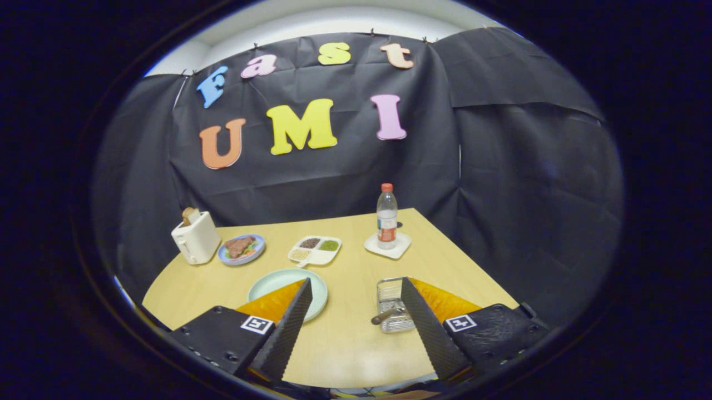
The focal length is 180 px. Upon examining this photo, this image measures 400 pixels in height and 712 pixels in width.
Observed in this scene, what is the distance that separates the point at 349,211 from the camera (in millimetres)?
1002

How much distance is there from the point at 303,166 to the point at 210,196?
0.62 m

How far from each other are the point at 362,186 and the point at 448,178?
0.51 m

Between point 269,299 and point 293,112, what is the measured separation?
38.43 inches

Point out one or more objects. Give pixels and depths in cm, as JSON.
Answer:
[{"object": "handle", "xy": [384, 316], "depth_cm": 19.1}]

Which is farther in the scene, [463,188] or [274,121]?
[463,188]

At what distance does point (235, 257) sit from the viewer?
1.578ft

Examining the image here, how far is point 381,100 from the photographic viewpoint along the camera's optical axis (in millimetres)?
823

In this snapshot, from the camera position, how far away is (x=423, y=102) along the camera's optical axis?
837 mm

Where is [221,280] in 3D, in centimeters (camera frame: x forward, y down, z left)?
(37.4, 26.8, 43.1)

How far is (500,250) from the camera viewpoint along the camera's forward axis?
715 millimetres

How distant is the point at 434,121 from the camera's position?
0.86 meters

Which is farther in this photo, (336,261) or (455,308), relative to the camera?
(336,261)

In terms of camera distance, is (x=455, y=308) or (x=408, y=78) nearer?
(x=455, y=308)

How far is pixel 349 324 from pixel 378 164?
85.7 cm

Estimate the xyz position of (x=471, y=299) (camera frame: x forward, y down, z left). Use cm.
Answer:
(29.3, 25.0, -25.4)

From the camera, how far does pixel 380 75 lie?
0.78m

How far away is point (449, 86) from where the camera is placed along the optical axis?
2.428ft
